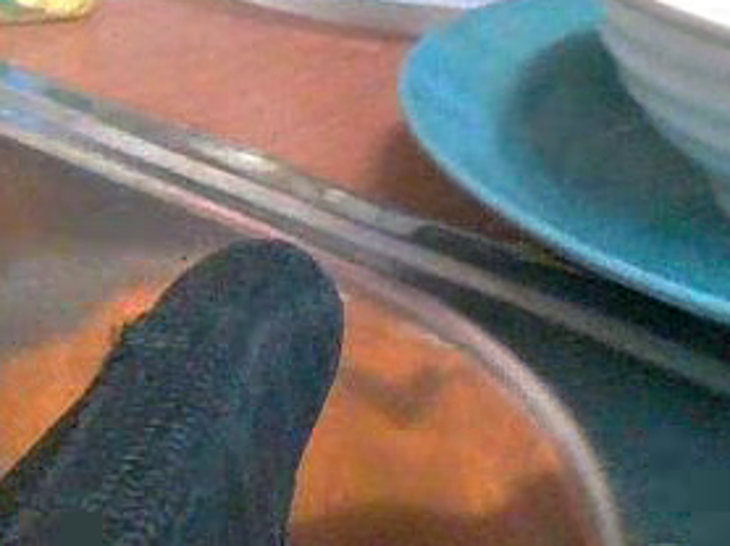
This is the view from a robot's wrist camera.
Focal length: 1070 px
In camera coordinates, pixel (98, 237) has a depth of 31.6 cm.
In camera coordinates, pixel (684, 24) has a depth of 20.4 cm.
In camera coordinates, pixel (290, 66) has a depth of 39.3 cm.
